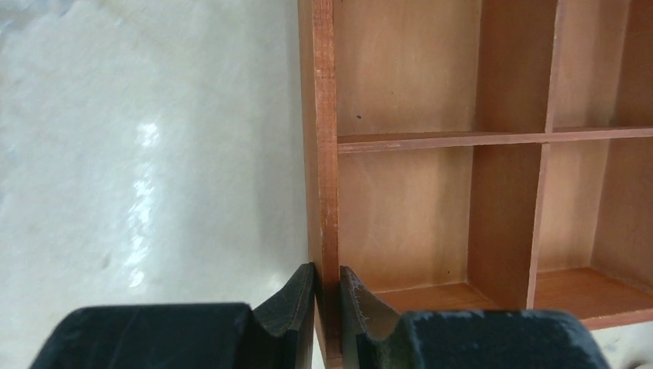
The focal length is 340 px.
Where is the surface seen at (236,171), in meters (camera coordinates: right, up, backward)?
(-0.045, 0.008, -0.157)

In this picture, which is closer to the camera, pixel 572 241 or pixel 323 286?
pixel 323 286

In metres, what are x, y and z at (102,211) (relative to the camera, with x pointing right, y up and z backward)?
(-0.105, -0.010, -0.150)

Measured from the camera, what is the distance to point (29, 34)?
0.133 m

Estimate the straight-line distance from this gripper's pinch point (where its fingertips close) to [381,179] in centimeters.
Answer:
5.2

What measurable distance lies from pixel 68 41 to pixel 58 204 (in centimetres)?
7.0

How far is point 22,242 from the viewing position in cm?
14.7

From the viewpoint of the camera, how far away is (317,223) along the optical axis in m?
0.124

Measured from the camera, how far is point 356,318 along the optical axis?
0.082 m

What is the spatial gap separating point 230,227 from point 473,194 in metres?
0.124

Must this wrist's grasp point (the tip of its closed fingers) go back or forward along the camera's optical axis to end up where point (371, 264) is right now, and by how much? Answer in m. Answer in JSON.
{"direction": "forward", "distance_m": 0.026}

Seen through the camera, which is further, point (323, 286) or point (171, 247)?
point (171, 247)

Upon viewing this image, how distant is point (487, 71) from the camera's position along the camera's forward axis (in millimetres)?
156

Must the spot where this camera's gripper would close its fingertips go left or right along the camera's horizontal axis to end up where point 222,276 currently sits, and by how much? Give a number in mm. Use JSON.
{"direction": "left", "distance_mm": 53}

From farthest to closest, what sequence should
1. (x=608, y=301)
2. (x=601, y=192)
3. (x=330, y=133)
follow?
(x=601, y=192) > (x=608, y=301) > (x=330, y=133)

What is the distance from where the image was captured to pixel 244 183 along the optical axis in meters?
0.159

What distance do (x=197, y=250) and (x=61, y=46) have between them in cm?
10.3

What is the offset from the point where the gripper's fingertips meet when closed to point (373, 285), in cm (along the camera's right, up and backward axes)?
(2.4, -1.5, -2.9)

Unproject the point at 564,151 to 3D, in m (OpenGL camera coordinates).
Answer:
(0.125, 0.020, -0.179)

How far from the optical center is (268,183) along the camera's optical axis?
0.527ft

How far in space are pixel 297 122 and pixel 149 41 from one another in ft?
0.233

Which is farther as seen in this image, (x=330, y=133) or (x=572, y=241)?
(x=572, y=241)

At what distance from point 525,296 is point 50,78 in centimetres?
22.1

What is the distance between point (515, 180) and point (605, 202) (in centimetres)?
8.5

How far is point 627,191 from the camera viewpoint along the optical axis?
0.582ft

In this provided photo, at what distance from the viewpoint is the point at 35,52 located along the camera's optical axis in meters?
0.134

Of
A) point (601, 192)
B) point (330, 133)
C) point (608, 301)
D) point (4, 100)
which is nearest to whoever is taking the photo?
point (330, 133)
